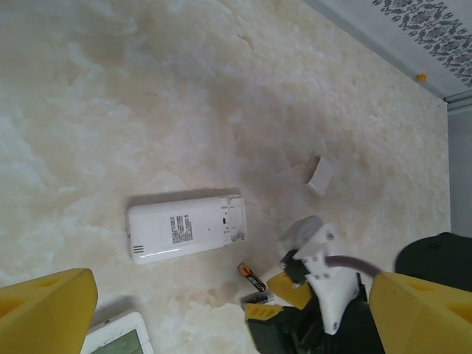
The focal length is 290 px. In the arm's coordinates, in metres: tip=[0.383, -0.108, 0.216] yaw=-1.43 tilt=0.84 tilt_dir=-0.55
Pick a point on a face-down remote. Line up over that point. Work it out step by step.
Face-down remote: at (184, 230)
Spot straight below the gripper: (103, 246)
Error right in the image ≈ 0.069 m
Error up in the image ≈ 0.015 m
Image right, in the arm's axes = (cos(yaw), sin(yaw)) = (cos(-1.43), sin(-1.43)) = (0.140, -0.990)
Image up, in the arm's axes = (-sin(yaw), cos(yaw)) = (0.990, 0.140)
Move = error right · image right + error up · image up = 0.069 · (0.140, -0.990) + 0.015 · (0.990, 0.140) = (0.025, -0.066) m
New position = tip + move = (0.383, -0.108) + (0.025, -0.066) = (0.408, -0.174) m
Length of the move = √(0.025² + (-0.066)²) = 0.071 m
Already lined up (within 0.02 m)? 0.071 ≥ 0.02, so no
